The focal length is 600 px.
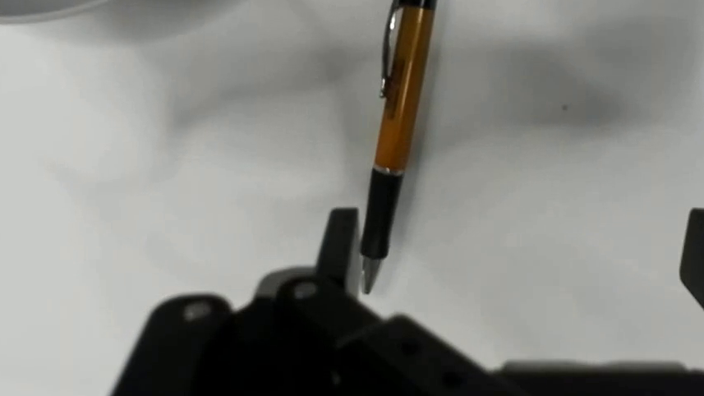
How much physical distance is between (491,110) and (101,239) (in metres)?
0.173

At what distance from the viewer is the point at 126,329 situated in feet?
0.917

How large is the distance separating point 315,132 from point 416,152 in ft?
0.136

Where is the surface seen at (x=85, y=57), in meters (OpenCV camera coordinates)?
(-0.106, -0.057, 0.250)

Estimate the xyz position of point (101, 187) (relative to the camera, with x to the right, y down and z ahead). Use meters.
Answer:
(-0.104, -0.005, 0.264)

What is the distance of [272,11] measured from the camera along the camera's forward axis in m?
0.234

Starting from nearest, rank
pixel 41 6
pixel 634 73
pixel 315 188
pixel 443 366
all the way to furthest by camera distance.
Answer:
pixel 443 366
pixel 41 6
pixel 634 73
pixel 315 188

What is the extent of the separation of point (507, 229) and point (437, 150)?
4.3cm

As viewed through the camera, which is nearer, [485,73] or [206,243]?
[485,73]

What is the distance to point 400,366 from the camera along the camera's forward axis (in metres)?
0.088

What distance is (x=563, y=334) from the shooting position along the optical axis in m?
0.250

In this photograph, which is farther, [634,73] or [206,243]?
[206,243]

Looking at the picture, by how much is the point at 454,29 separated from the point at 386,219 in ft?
0.260

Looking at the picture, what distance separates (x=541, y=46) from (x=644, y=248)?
0.300 feet

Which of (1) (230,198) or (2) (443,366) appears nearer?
(2) (443,366)

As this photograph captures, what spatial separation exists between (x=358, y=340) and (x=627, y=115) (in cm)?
17.3

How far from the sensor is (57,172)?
10.42 inches

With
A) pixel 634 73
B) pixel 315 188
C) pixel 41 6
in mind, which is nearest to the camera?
pixel 41 6

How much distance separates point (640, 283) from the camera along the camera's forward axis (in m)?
0.239

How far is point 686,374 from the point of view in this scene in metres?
0.093

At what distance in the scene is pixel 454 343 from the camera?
25.9 cm

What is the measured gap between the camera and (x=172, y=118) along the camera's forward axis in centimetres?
25.1

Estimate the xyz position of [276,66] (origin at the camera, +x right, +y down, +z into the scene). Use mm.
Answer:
(-30, -52, 239)
